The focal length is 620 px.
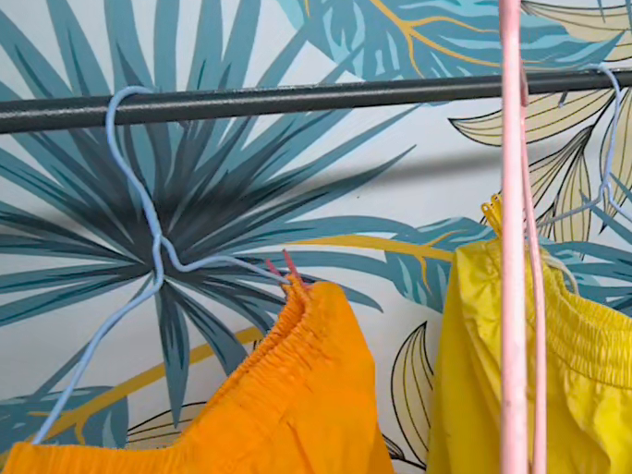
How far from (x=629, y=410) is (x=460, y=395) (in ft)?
0.818

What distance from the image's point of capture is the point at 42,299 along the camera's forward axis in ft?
2.287

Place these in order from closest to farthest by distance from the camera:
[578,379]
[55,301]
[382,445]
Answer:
[578,379] → [382,445] → [55,301]

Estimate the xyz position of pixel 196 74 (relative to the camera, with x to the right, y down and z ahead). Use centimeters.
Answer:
(-10.4, -14.6, 68.7)

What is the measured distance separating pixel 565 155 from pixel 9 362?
0.649 metres

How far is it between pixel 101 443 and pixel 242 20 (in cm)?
43.1

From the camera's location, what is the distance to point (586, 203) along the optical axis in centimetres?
80.5

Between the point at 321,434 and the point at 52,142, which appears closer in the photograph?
the point at 321,434

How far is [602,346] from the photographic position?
483 mm

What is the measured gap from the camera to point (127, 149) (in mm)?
686

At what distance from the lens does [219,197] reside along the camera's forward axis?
0.712 metres

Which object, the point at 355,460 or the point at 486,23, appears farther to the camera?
the point at 486,23

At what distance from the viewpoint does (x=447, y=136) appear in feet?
2.461

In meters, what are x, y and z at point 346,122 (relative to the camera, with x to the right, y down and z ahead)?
(0.041, -0.118, 0.723)

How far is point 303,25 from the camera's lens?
697 millimetres

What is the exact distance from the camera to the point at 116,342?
71.7cm

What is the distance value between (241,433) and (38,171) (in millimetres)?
342

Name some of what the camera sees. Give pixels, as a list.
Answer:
- blue hanger (158, 242)
- pink hanger (515, 408)
